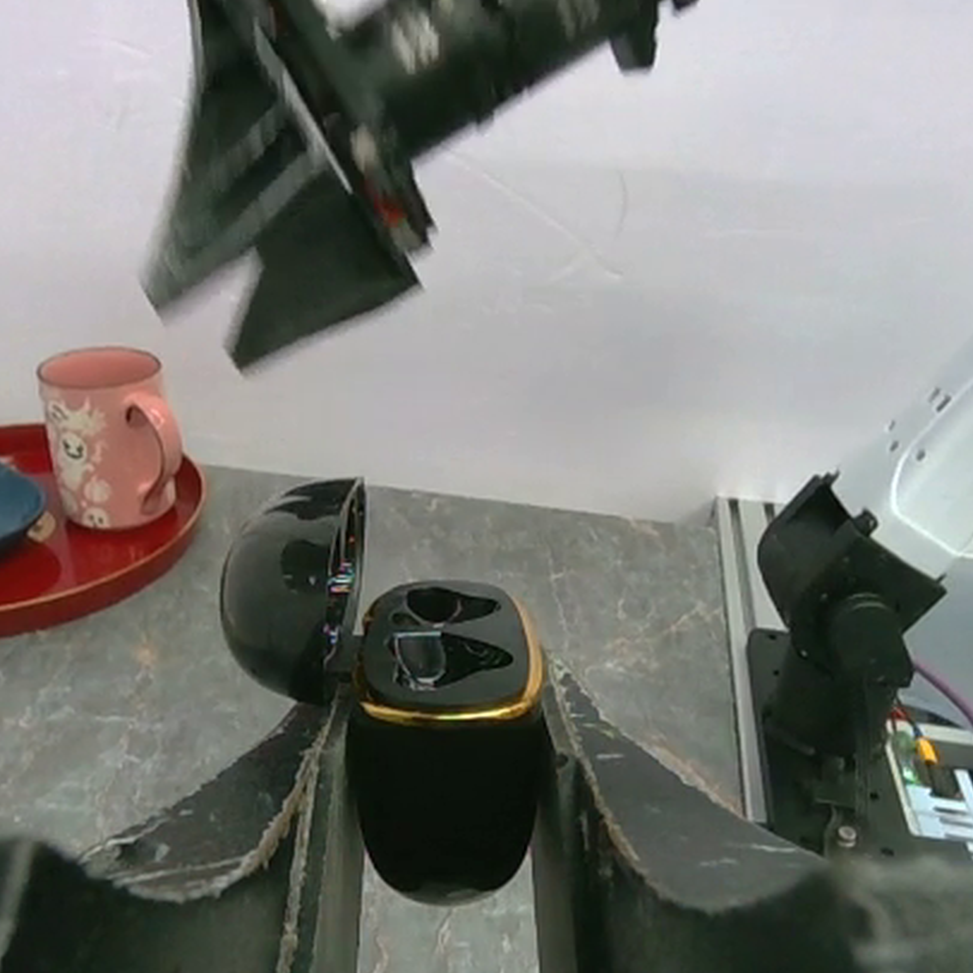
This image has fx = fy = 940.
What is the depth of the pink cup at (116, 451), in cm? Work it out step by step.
Real size ≈ 13.5 cm
Endpoints: (99, 349), (129, 526)
Apparent size = sqrt((129 - 99)^2 + (526 - 349)^2) = 180 px
Depth = focal length * real size / apparent size = 940 * 13.5 / 180 = 70.5 cm
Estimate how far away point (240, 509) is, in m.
0.766
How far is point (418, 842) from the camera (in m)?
0.119
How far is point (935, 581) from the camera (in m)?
0.450
